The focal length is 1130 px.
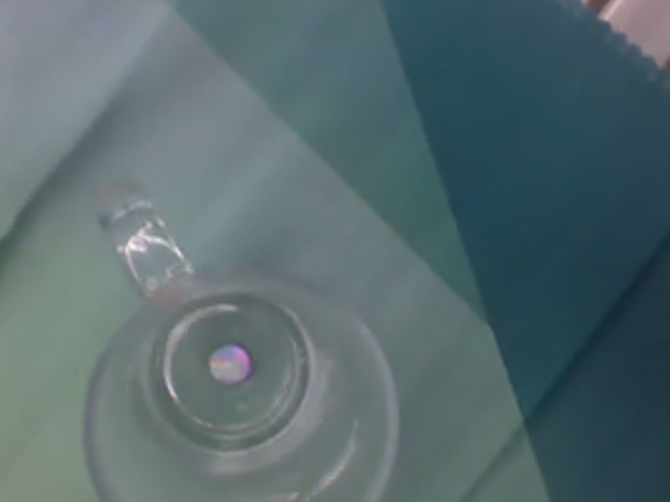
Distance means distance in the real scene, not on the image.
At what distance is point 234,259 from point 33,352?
0.089 metres

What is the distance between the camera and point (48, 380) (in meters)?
0.447

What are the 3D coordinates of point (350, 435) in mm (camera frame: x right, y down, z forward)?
(6, 75, 462)

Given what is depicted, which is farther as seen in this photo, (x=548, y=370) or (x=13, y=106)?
(x=548, y=370)

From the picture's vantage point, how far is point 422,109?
1.517ft

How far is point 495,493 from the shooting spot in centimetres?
47.0

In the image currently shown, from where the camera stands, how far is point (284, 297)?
45.8 centimetres

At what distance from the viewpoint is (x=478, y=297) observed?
468 millimetres

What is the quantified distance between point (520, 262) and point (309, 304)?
3.45 inches

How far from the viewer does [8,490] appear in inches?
17.55

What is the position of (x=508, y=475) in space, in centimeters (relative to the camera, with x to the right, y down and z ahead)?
(7.0, 9.2, 47.1)

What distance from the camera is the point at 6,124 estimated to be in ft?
1.450

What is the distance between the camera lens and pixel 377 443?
1.521ft

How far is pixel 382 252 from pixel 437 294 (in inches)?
1.12

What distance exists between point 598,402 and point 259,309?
0.472 feet

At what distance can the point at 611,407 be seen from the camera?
0.475m

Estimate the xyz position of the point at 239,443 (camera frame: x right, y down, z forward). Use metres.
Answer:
(-0.039, 0.078, 0.456)

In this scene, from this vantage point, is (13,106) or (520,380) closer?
(13,106)

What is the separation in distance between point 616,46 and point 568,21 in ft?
0.072

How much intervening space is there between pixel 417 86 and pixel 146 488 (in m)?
0.195
